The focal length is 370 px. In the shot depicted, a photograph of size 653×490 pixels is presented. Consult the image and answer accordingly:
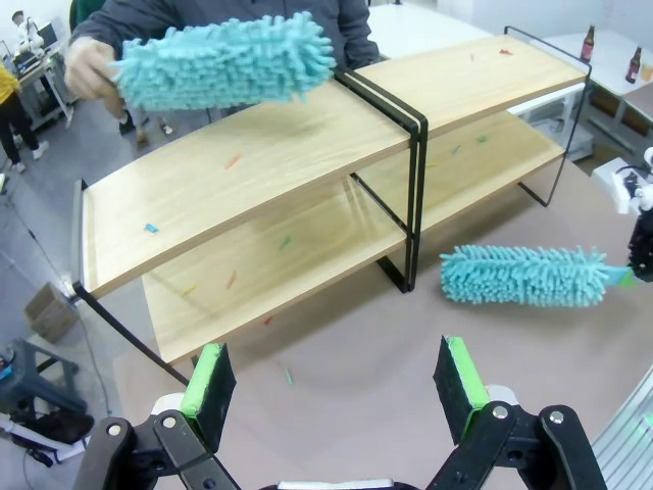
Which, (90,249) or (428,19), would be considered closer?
(90,249)

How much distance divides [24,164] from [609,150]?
5.040 m

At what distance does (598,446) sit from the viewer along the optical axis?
435 mm

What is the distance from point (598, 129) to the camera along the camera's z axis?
6.914 ft

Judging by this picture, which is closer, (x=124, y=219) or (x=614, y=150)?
(x=124, y=219)

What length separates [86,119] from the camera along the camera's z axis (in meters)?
3.007

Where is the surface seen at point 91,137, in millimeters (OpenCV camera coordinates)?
(-2094, -1008, 2735)

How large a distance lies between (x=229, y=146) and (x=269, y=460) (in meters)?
0.469

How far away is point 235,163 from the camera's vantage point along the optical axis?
419mm

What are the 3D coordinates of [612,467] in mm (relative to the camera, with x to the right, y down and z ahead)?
(485, 367, 409)

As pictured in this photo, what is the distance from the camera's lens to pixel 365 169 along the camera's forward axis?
2.136 ft

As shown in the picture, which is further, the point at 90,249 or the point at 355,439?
the point at 355,439

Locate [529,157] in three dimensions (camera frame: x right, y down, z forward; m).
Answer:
(0.386, -0.177, 0.619)

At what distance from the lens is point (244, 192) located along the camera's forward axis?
1.264 ft

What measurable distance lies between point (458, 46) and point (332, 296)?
1.681ft

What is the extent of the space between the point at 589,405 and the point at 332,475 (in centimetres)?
45.0

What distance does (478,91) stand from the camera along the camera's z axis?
0.455 metres

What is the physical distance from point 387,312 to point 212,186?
1.279 ft

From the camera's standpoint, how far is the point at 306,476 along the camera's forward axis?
498mm

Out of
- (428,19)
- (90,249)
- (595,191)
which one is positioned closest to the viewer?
(90,249)

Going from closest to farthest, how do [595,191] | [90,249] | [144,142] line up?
[90,249]
[595,191]
[144,142]

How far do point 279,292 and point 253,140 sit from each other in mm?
212

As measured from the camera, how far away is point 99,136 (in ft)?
8.899
